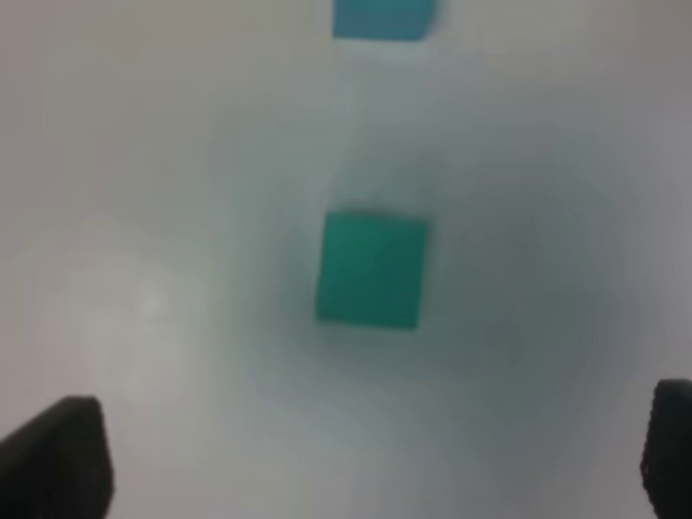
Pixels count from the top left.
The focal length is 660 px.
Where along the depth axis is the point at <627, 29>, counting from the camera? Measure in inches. Its depth is about 12.1 inches.
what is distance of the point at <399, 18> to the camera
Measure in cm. Maybe 26.6 centimeters.
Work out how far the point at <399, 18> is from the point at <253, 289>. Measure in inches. They're about 5.0 inches apart.
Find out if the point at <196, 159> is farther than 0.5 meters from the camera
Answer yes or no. No
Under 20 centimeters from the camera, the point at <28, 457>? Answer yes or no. Yes
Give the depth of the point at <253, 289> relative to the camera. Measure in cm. I'd say 28.6 centimeters.
